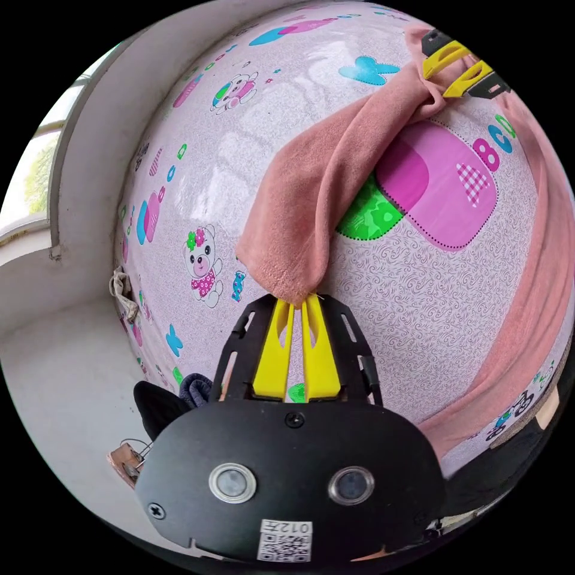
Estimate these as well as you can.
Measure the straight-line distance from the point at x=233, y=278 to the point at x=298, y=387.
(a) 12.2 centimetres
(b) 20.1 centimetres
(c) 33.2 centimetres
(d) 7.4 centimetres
b
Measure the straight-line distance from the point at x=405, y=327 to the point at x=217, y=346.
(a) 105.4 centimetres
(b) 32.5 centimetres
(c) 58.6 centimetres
b
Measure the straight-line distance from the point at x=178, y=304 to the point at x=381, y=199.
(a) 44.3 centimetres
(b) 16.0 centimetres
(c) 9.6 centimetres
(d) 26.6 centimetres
a
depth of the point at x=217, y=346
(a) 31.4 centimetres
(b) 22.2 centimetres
a
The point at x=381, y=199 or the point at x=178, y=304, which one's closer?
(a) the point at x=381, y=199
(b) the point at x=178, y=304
a
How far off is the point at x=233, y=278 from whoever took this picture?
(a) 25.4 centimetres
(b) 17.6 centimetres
a
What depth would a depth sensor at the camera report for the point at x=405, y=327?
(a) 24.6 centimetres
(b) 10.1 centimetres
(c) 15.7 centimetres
c
